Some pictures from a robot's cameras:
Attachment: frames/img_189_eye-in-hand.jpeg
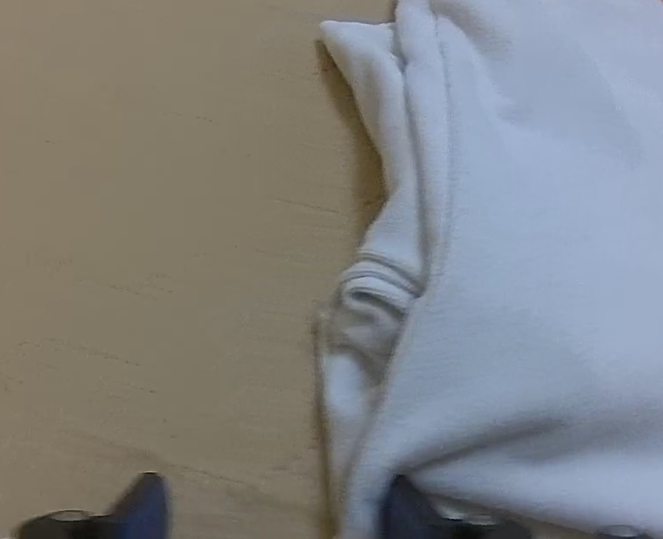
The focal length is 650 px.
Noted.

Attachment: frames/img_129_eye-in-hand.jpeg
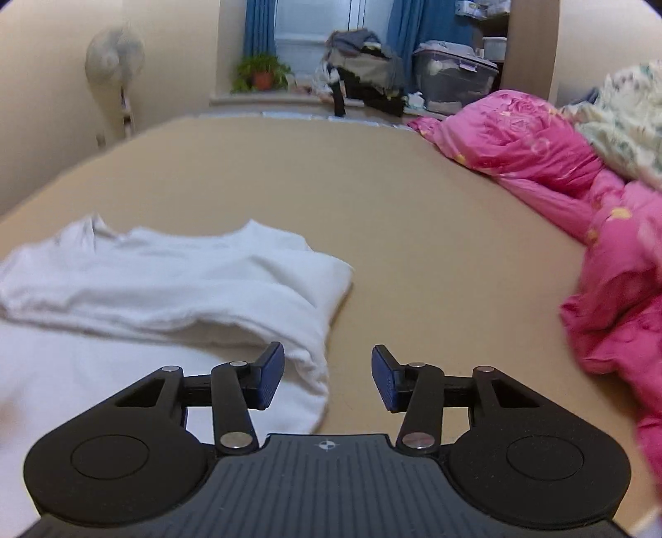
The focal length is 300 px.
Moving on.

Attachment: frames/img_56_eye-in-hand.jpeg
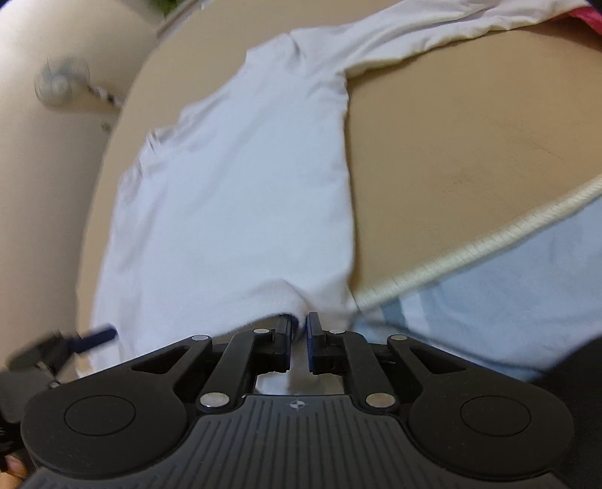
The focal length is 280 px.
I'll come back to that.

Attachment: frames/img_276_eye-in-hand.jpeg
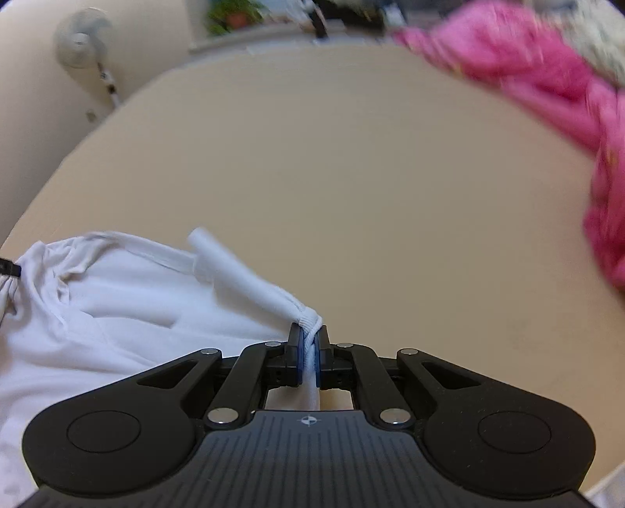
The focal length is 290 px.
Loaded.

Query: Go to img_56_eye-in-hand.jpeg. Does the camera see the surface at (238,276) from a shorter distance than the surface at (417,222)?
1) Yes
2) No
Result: 2
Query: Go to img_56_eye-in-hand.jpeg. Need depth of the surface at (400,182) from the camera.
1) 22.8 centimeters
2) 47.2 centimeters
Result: 1
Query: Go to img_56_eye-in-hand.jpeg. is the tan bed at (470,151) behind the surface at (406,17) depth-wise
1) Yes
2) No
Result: 2
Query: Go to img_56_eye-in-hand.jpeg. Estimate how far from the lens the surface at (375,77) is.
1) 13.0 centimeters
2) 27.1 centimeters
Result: 2
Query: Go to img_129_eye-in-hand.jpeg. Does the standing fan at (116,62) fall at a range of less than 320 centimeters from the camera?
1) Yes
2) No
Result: 1
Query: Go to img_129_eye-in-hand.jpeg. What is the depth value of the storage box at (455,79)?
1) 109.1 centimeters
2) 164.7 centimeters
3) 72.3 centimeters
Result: 2
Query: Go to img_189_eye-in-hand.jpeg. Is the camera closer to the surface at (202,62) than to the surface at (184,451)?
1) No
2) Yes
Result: 1
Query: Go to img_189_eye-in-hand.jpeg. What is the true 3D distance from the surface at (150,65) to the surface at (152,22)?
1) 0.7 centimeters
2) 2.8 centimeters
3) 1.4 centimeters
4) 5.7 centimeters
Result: 2
